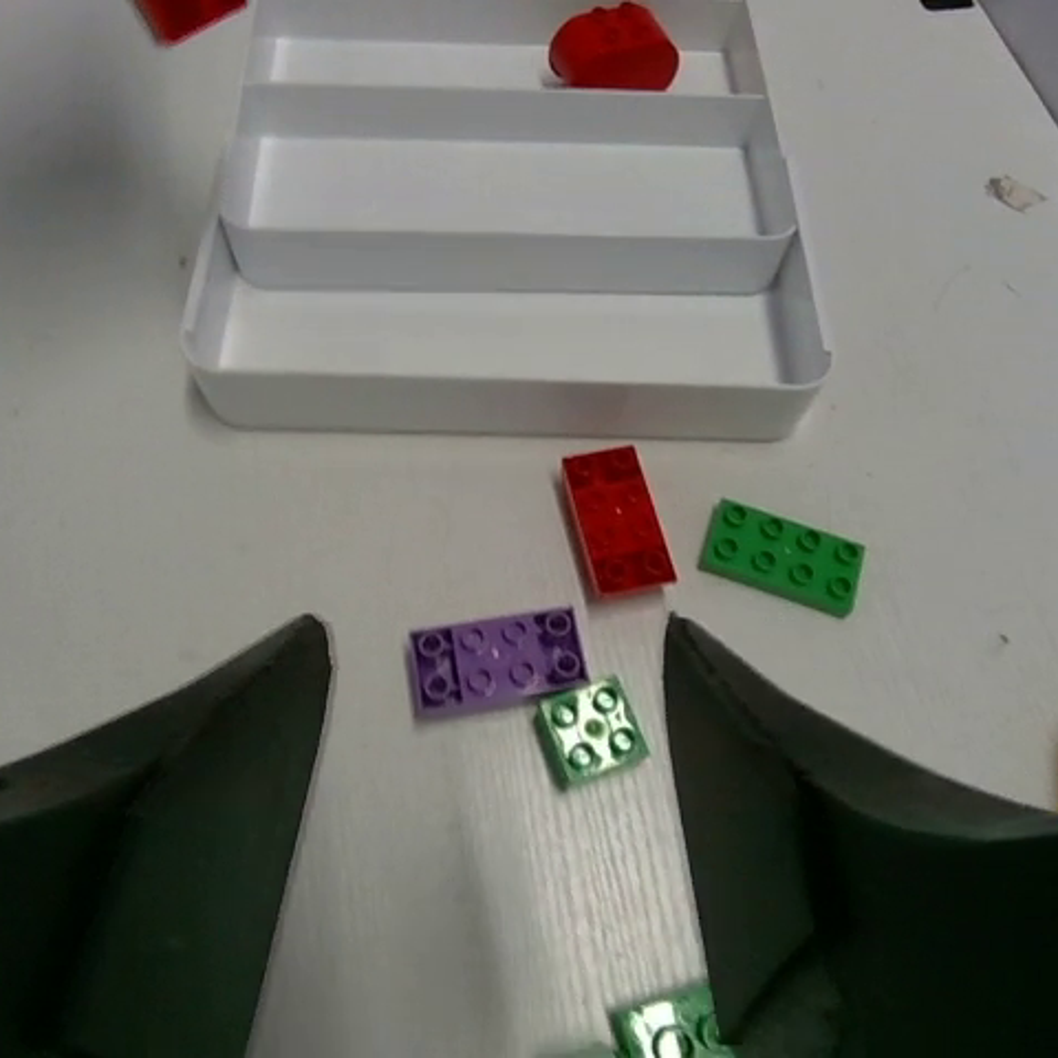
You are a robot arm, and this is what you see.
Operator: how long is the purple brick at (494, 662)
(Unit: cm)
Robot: 6.4 cm
